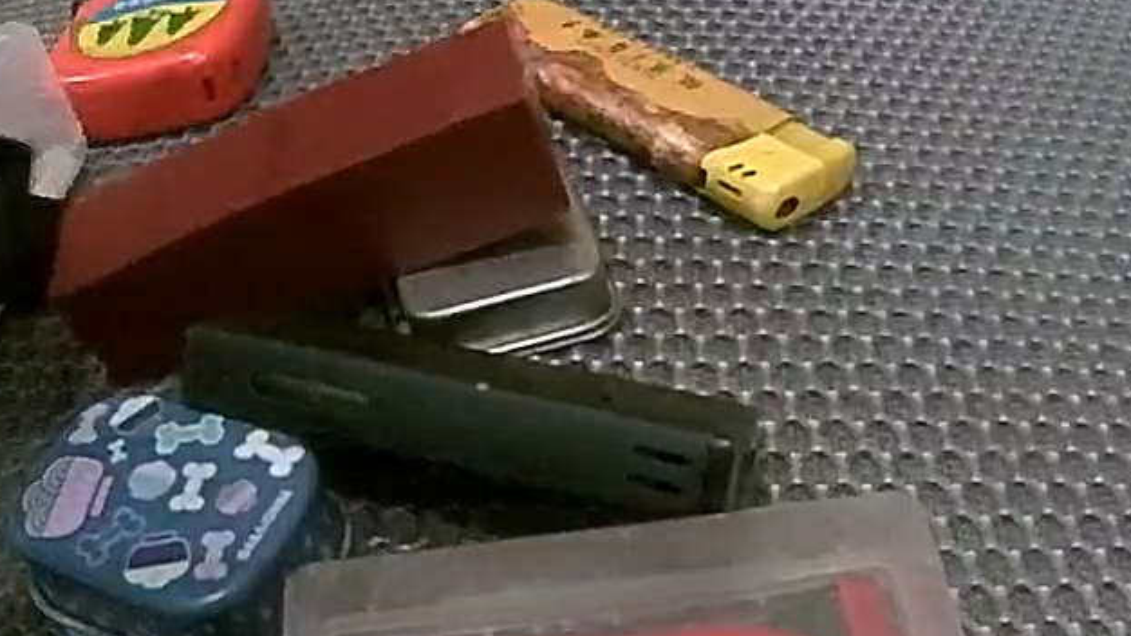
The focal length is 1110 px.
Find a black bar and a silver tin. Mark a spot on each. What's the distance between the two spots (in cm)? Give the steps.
Black bar: pixel (485, 416), depth ≈ 13.6 cm
Silver tin: pixel (503, 299), depth ≈ 16.2 cm
Offset across the image ≈ 1.8 cm
Depth offset = 16.2 - 13.6 = 2.6 cm
Distance = √(offset across the image² + depth offset²) = √(1.8² + 2.6²) = 3.2 cm
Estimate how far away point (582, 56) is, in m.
0.203
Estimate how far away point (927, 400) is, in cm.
16.8
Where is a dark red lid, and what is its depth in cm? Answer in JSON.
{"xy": [322, 190], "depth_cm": 14.7}
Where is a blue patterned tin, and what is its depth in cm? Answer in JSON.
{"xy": [168, 524], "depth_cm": 12.1}
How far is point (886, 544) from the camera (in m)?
0.116
